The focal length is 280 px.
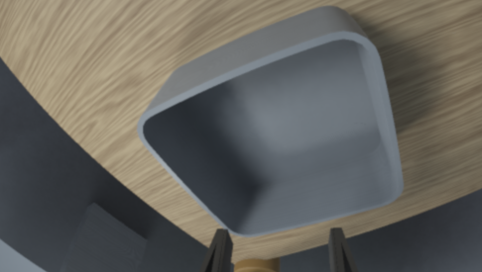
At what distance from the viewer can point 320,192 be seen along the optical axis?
0.917ft

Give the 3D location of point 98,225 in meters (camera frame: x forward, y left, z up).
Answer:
(1.561, 0.925, -0.536)

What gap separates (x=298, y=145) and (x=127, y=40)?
0.667 ft

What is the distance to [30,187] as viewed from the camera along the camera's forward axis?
1.67m

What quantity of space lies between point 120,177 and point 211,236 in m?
0.18

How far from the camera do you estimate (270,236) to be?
416 mm

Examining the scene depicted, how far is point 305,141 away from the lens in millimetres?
286

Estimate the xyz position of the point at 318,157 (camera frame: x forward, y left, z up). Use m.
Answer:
(0.298, -0.085, -0.024)

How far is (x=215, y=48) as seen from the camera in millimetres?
238

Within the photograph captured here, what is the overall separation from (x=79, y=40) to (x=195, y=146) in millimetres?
168

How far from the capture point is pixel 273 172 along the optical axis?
321 millimetres

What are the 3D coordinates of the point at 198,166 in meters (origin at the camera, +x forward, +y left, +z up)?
(0.271, 0.043, -0.029)

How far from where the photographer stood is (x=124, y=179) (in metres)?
0.37

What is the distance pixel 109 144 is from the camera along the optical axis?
0.33 metres

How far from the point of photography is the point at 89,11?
22.6 cm
